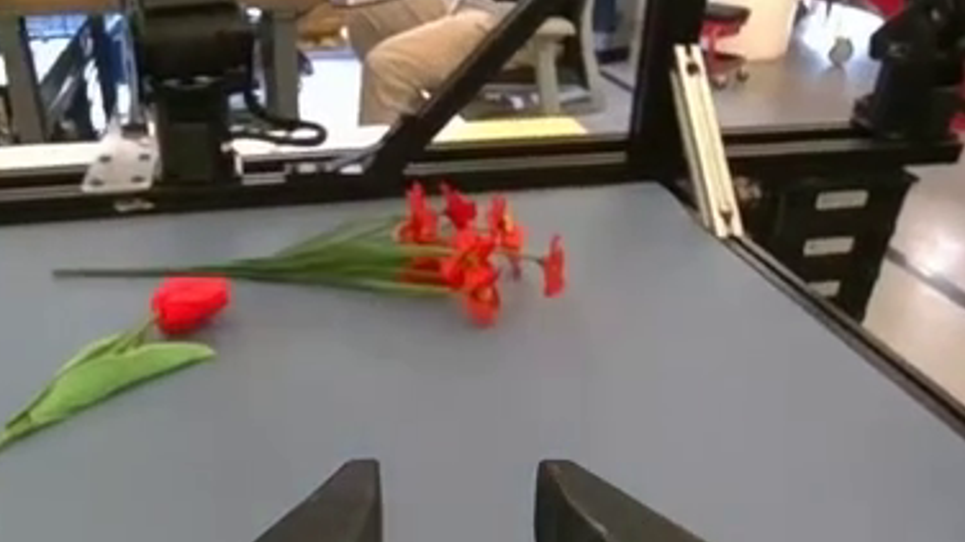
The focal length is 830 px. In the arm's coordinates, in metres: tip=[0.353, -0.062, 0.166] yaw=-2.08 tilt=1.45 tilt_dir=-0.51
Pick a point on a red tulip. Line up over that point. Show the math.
Red tulip: pixel (186, 296)
Spot straight below the gripper: below the image
Error right in the image ≈ -0.120 m
Error up in the image ≈ 0.335 m
Image right, in the arm's axes = (cos(yaw), sin(yaw)) = (cos(-2.08), sin(-2.08)) = (-0.487, -0.873)
Image up, in the arm's axes = (-sin(yaw), cos(yaw)) = (0.873, -0.487)
Move = error right * image right + error up * image up = -0.120 * (-0.487, -0.873) + 0.335 * (0.873, -0.487) = (0.351, -0.058) m
New position = tip + move = (0.353, -0.062) + (0.351, -0.058) = (0.704, -0.120) m
Length of the move = sqrt(0.351^2 + (-0.058)^2) = 0.356 m
Already lined up (within 0.02 m)? 0.356 >= 0.02, so no
